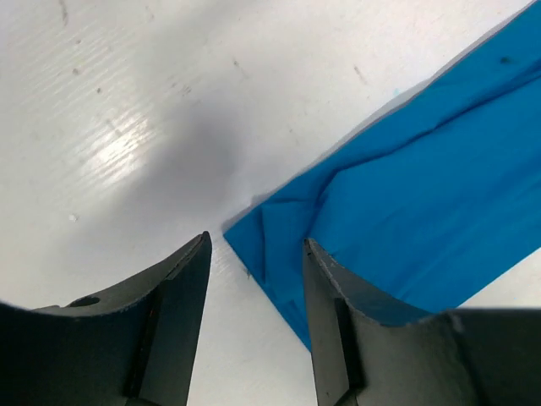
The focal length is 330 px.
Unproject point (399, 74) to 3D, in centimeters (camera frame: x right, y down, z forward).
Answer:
(9.6, -9.6, 24.3)

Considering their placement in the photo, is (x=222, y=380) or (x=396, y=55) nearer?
(x=396, y=55)

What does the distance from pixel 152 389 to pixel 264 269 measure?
164mm

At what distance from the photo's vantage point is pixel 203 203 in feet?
0.750

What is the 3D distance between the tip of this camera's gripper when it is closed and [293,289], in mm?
99

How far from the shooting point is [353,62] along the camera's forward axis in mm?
232

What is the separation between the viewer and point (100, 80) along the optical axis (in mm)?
196

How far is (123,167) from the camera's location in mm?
211

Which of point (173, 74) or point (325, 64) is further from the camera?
point (325, 64)

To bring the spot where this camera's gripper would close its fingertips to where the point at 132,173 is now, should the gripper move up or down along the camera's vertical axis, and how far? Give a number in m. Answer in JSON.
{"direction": "up", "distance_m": 0.038}

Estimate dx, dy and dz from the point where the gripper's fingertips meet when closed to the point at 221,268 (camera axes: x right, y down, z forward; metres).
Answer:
(-0.029, 0.029, 0.094)

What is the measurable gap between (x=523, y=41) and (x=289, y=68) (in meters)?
0.189

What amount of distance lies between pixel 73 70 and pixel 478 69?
0.280 metres

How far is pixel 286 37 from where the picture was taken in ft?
0.713

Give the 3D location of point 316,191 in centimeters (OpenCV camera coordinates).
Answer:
(3.4, -1.0, 24.1)

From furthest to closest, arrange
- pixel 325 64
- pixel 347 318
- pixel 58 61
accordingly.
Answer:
pixel 325 64 → pixel 58 61 → pixel 347 318

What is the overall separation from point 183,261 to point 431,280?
25.0 cm

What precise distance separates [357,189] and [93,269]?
189 millimetres

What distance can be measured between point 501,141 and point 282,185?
0.184 metres

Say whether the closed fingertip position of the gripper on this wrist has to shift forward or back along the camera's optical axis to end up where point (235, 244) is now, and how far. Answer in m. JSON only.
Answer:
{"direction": "forward", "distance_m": 0.086}

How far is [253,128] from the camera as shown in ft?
0.739

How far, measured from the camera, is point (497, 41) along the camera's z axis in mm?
249

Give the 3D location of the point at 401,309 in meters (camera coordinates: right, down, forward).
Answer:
(0.029, 0.023, 0.073)

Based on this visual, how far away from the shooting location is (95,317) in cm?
5.5

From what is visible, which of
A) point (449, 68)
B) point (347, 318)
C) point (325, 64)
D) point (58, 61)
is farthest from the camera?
point (449, 68)

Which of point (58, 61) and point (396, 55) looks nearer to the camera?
point (58, 61)

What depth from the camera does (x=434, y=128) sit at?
24.6 cm
